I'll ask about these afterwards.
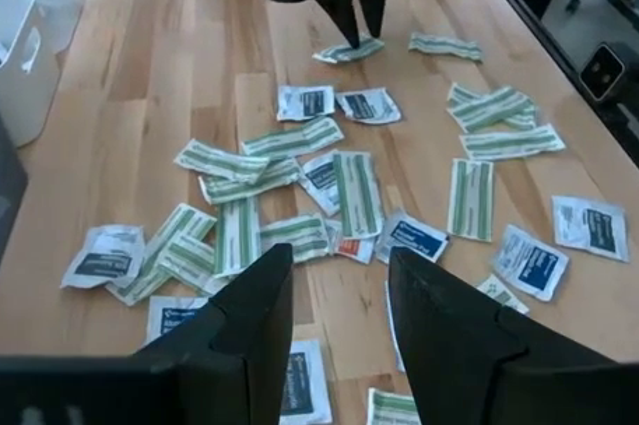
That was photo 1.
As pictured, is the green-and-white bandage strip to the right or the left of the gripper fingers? left
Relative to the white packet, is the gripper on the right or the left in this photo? left
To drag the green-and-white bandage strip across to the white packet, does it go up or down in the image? down
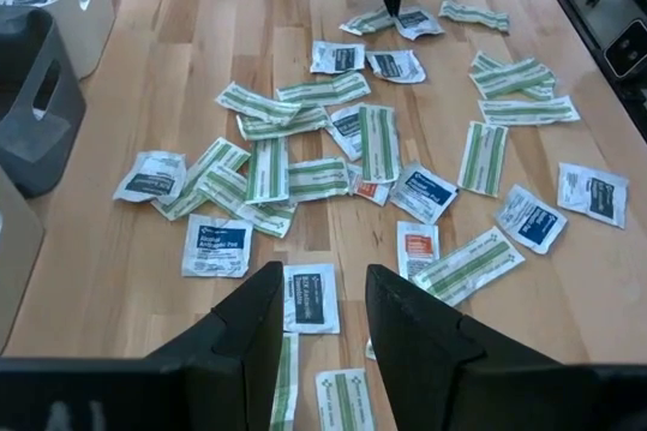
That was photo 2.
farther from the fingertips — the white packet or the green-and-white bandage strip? white packet
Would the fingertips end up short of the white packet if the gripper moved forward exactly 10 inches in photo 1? no
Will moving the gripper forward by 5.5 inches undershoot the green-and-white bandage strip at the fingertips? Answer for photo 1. yes
